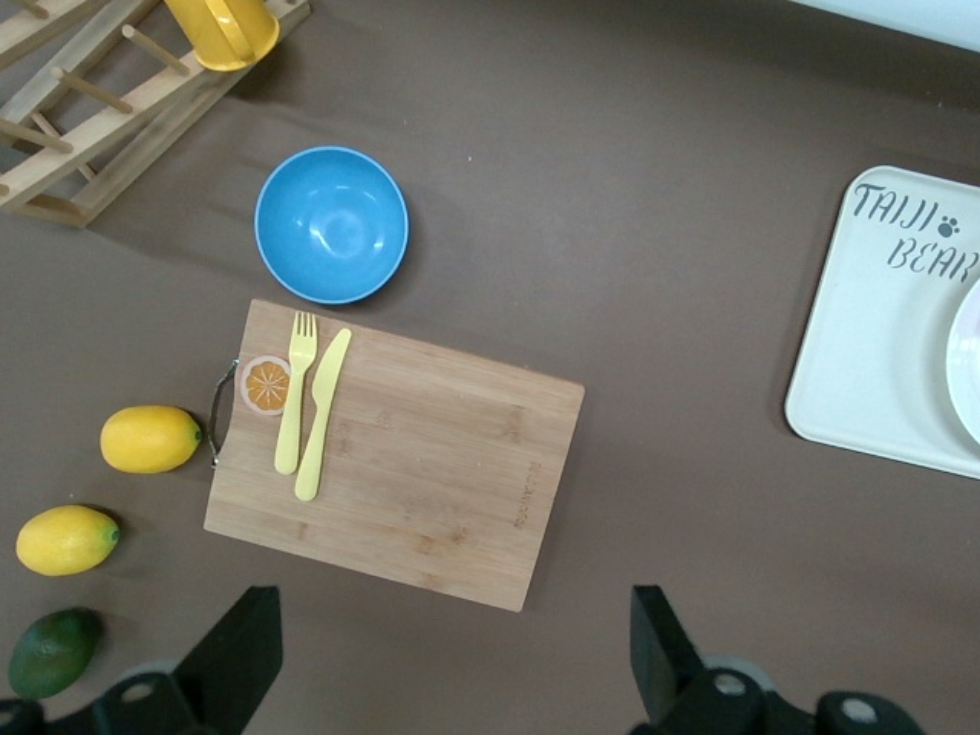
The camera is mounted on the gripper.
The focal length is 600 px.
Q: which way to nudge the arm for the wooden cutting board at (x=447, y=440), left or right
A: The answer is left.
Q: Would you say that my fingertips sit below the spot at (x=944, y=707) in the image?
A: No.
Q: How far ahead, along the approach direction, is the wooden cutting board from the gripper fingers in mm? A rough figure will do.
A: Close to 409 millimetres.
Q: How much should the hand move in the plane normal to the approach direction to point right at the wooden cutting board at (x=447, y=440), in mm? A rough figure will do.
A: It's 36 millimetres to the left and 38 millimetres down.
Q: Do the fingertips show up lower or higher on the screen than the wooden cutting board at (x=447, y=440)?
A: In the photo, the fingertips appear lower than the wooden cutting board at (x=447, y=440).
